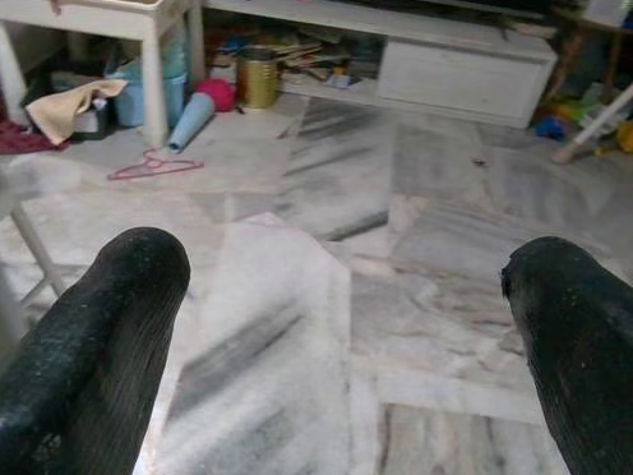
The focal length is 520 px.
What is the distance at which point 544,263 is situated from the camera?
0.293 ft

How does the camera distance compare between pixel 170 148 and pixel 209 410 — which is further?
pixel 170 148

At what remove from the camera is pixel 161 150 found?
1521 mm

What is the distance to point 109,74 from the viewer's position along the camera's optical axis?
4.907ft

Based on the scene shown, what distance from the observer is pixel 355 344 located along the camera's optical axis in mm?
1072

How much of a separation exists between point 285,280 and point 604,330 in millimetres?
1119

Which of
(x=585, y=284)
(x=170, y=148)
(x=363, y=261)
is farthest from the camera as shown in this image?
(x=170, y=148)

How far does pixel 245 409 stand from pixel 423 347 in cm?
39.3

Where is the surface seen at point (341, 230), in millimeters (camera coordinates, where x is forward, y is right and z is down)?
(1349, 63, -18)

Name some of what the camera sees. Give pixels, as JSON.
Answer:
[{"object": "pink hanger", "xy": [155, 170]}]

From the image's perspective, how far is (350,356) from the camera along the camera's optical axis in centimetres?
104.8

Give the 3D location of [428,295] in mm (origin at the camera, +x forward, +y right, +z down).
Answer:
(1211, 257, 134)

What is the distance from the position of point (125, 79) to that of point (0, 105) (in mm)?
385

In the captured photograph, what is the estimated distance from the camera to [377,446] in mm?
909

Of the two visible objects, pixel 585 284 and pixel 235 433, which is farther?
pixel 235 433

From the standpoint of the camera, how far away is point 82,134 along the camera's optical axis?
1.511m

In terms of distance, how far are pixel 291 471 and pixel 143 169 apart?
932 millimetres

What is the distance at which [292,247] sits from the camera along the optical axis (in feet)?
4.185
